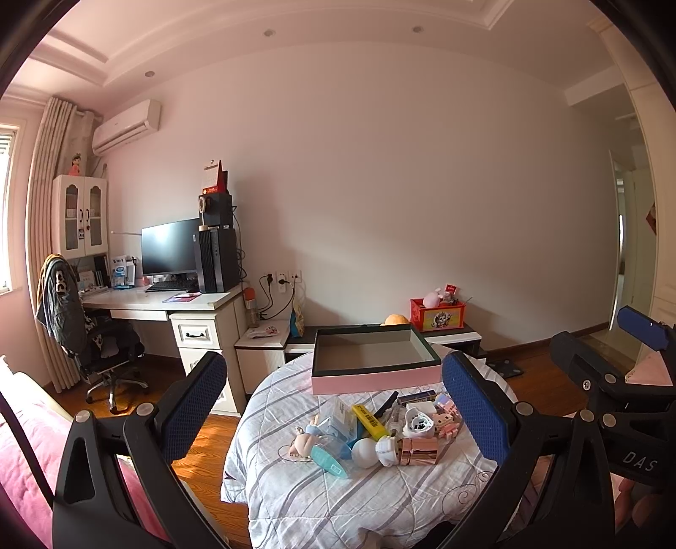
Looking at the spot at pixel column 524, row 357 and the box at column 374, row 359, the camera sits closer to the box at column 374, row 359.
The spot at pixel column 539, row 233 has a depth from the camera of 5 ft.
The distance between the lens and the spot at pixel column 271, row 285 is 6 ft.
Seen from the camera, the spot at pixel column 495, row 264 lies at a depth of 6 ft.
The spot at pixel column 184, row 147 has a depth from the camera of 5 ft.
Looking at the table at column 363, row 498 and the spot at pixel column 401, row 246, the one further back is the spot at pixel column 401, row 246.
